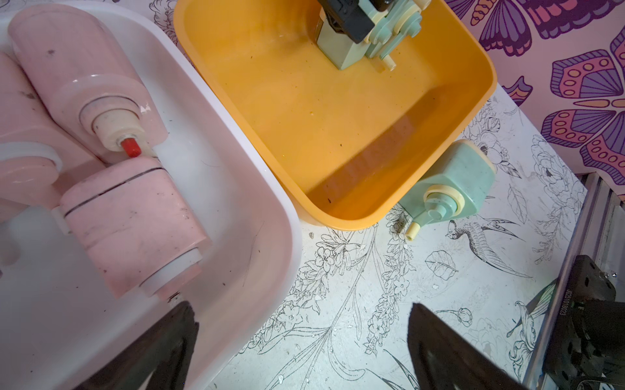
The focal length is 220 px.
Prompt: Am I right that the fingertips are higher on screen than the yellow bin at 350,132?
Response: No.

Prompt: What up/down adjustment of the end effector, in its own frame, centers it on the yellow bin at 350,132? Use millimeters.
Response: It's 25 mm up in the gripper's frame.

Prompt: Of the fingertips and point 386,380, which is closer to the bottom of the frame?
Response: Point 386,380 is closer to the bottom edge than the fingertips.

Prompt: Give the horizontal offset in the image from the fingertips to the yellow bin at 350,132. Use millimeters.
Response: From here, 62 mm to the right.

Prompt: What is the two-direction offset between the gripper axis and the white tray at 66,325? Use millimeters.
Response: Go 170 mm to the left and 65 mm down.

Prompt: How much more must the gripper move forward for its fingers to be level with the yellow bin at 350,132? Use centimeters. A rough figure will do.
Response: The yellow bin at 350,132: 22 cm.

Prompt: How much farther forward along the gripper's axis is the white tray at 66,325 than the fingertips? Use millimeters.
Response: Around 37 mm to go.

